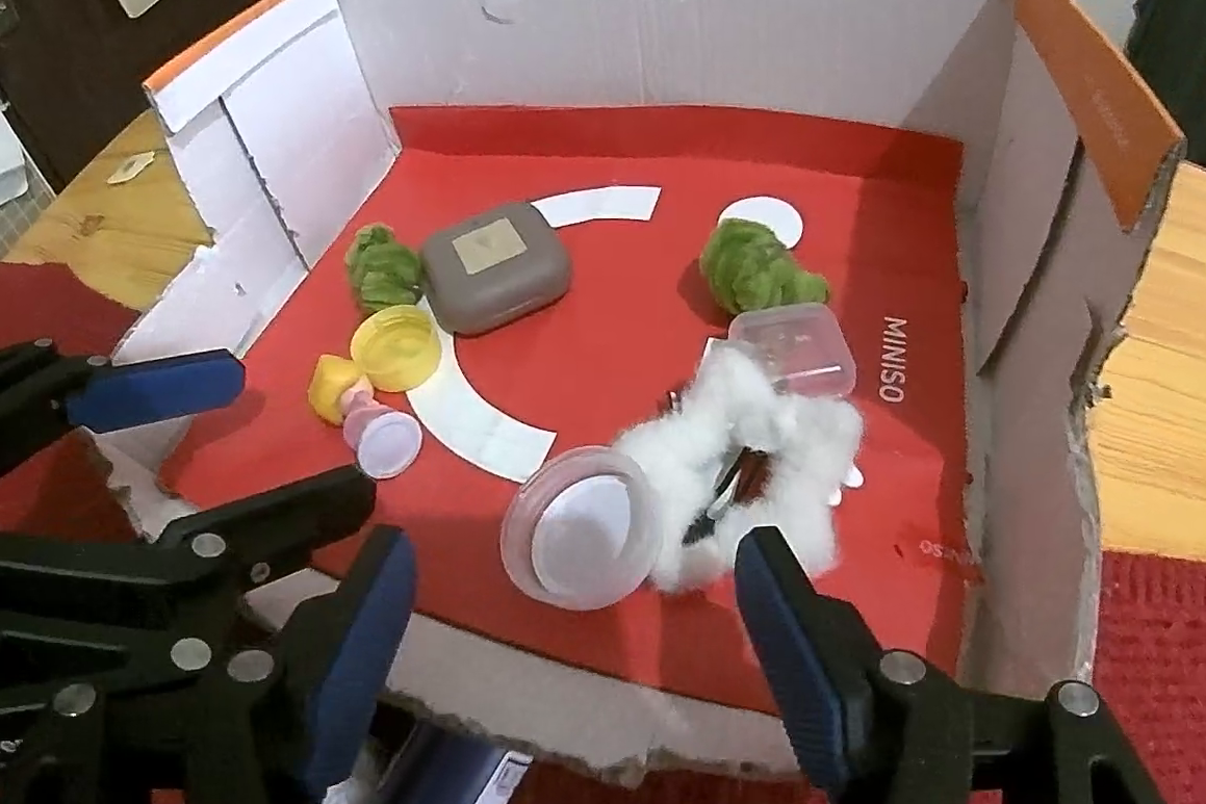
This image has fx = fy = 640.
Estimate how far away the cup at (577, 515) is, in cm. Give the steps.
True size ≈ 4.1 cm
Endpoints: (577, 447), (577, 611)
Apparent size = 611 − 447 = 164 px
Depth = focal length × true size / apparent size = 640 × 4.1 / 164 = 16.0 cm
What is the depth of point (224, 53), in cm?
19.0
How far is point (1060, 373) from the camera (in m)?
0.118
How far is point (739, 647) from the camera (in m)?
0.136
